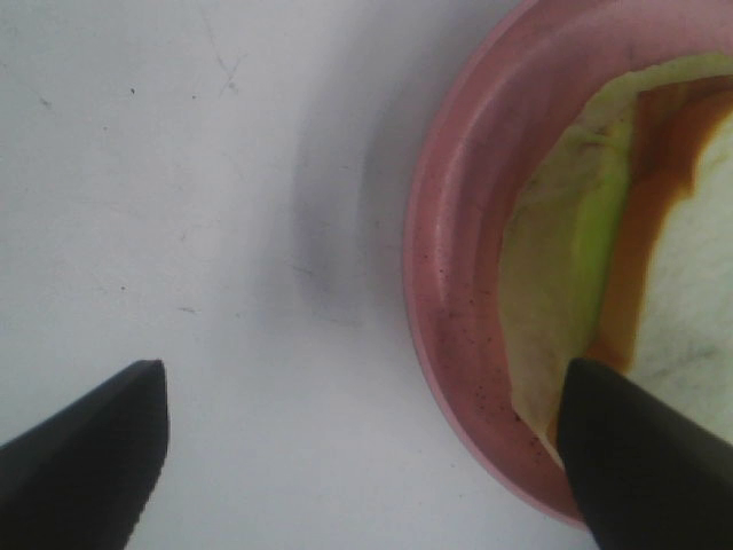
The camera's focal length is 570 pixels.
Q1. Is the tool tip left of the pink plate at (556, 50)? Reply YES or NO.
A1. YES.

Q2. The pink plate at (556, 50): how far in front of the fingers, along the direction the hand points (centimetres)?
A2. I'd say 11.3 cm.

